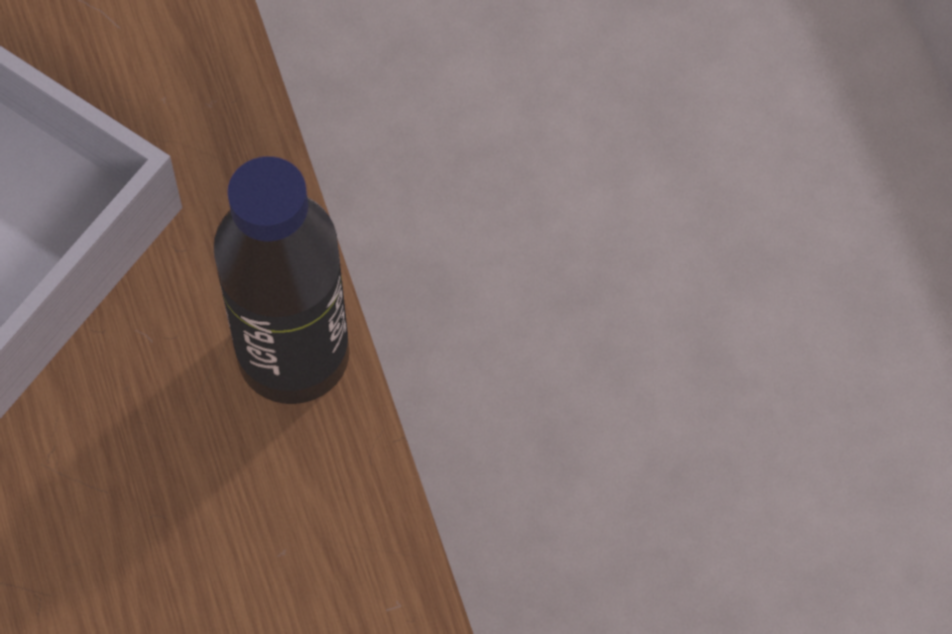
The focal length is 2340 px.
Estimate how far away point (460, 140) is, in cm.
207.6
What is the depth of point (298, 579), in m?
0.984
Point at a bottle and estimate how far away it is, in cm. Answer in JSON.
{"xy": [282, 283], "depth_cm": 91.7}
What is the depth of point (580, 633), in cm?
188.4
